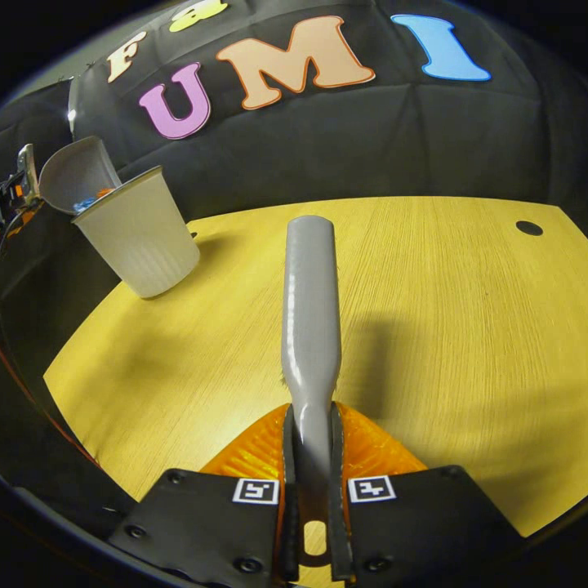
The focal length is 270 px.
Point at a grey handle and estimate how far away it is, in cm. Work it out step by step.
Pixel: (309, 299)
Endpoints: (282, 366), (339, 366)
Size in the image = 339 - 282 = 57 px
Real size ~ 2.7 cm
Depth = focal length * real size / size in the image = 270 * 2.7 / 57 = 12.8 cm
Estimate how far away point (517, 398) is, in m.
0.165
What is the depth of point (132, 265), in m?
0.370
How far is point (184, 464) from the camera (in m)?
0.203
